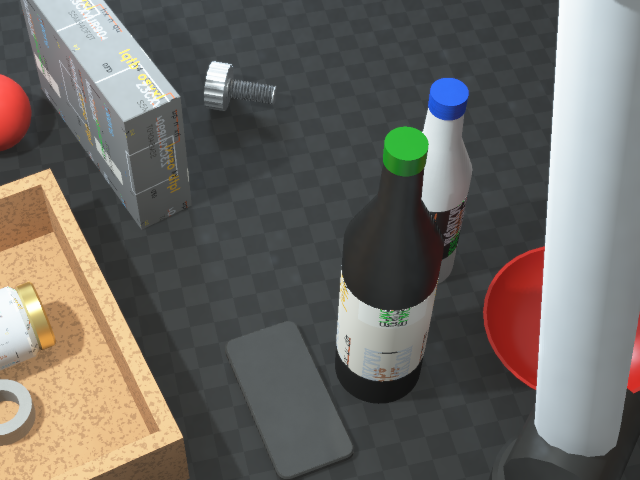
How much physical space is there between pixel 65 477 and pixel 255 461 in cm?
16.7

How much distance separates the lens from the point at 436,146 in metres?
0.949

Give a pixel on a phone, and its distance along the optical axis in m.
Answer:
(289, 401), 1.006 m

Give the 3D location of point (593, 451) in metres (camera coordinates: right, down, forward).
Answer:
(0.194, 0.150, 0.834)

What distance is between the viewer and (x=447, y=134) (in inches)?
36.88

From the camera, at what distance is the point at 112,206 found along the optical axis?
1134mm

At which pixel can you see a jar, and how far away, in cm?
(22,325), 98.3 cm

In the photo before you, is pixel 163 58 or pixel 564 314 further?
pixel 163 58

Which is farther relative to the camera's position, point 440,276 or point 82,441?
point 440,276

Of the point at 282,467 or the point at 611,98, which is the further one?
the point at 282,467

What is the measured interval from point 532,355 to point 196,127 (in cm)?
41.1

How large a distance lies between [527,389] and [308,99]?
38.9 centimetres

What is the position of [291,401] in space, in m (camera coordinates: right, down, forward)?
(-0.024, 0.138, 1.006)

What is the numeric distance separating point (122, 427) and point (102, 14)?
1.220 feet

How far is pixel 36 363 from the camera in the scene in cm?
102.7

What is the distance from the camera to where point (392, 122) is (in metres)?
1.206

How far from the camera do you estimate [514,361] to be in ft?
3.370

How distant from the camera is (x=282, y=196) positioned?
114.6 centimetres

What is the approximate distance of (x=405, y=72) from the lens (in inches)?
49.13
